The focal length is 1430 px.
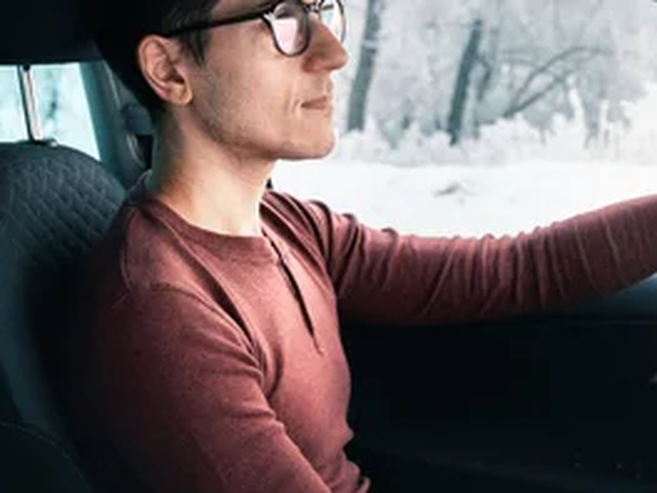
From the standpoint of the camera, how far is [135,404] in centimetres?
140

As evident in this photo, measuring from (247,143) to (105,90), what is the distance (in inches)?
40.5

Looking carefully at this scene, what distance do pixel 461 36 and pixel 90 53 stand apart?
29.0 inches

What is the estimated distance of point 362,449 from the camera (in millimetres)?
2192

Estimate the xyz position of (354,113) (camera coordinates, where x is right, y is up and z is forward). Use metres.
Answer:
(0.04, 0.22, 2.36)

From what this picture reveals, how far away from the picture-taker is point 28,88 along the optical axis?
2.05m

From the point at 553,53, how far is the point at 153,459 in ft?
3.71

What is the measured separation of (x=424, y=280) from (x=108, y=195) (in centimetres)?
48

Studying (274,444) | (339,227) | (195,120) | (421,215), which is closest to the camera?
(274,444)

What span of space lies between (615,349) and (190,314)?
3.25ft

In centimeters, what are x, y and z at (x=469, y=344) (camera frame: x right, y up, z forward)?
(22, -15, 226)

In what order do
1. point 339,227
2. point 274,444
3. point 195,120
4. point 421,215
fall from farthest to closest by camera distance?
point 421,215
point 339,227
point 195,120
point 274,444

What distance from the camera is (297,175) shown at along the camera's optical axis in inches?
97.2

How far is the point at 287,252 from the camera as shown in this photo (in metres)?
1.78

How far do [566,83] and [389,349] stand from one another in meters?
0.51

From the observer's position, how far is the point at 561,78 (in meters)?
2.31

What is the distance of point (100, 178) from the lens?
1.85 m

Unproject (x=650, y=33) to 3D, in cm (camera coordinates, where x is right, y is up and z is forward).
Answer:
(47, 31, 211)

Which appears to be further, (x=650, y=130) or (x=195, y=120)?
(x=650, y=130)

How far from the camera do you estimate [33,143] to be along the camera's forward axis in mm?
1786

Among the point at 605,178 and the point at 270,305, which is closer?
the point at 270,305

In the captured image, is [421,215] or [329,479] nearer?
[329,479]

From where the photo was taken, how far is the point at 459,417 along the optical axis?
226cm
